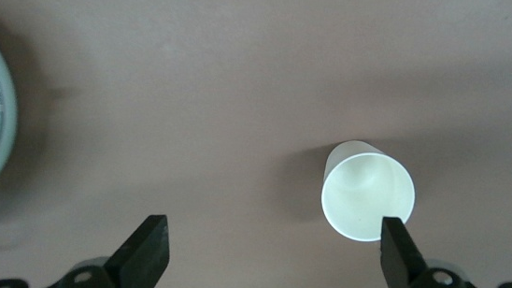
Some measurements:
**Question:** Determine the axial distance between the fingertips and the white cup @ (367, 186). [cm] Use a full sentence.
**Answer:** To be level with the white cup @ (367, 186), the gripper must still advance 21.1 centimetres.

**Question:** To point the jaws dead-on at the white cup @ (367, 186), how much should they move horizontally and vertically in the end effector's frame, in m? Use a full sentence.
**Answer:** The alignment correction needed for the white cup @ (367, 186) in the tool frame is 0.084 metres right and 0.047 metres down.

